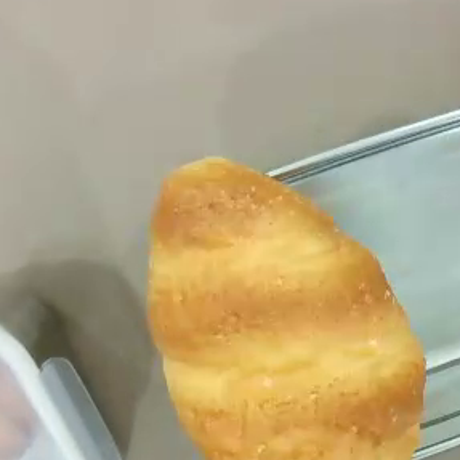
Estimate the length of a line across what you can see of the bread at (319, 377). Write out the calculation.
True size ≈ 4.6 cm
Edges: (188, 431), (415, 339)
Size in pixels = √((415 - 188)² + (431 - 339)²) = 245 px
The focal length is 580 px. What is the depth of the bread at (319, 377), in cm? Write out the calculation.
Distance from the camera = focal length × true size / size in pixels = 580 × 4.6 / 245 = 10.9 cm
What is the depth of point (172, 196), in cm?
10.7
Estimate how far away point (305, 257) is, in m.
0.103
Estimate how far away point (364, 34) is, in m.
0.226
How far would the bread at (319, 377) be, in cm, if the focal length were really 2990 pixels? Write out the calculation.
Distance from the camera = focal length × true size / size in pixels = 2990 × 4.6 / 245 = 56.1 cm
